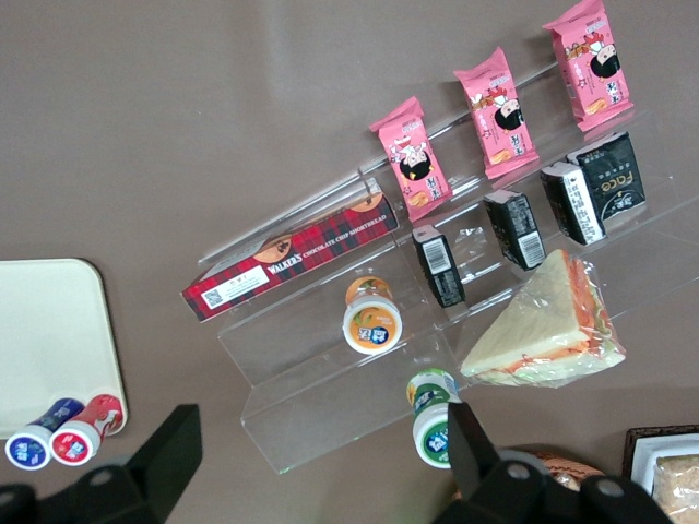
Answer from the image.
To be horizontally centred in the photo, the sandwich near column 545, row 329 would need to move left.
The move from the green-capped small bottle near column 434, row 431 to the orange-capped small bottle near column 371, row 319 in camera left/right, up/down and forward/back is 5.0cm left, 8.9cm up and 3.9cm forward.
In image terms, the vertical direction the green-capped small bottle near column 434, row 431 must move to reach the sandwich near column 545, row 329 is up.
